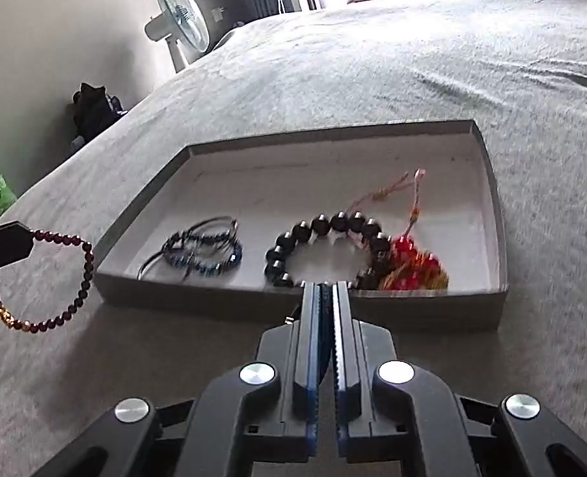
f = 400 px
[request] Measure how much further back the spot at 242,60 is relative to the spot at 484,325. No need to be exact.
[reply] Approximately 577 mm.
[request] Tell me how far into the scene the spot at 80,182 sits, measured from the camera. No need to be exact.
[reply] Approximately 509 mm.
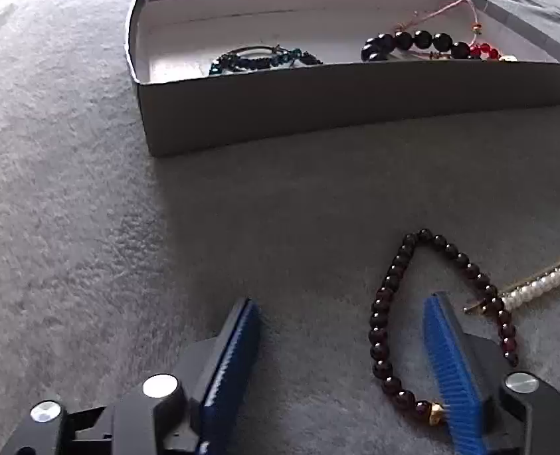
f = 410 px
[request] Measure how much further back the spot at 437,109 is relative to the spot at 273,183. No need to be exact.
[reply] Approximately 38 mm.
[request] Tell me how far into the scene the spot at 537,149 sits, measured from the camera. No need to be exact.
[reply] Approximately 194 mm.
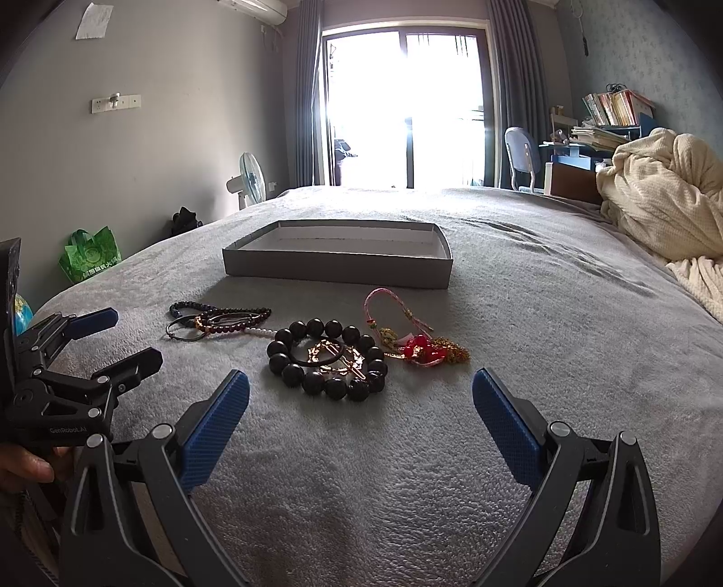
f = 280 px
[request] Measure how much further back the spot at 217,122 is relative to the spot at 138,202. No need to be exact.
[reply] Approximately 424 mm.
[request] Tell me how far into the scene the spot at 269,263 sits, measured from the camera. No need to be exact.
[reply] Approximately 331 mm.
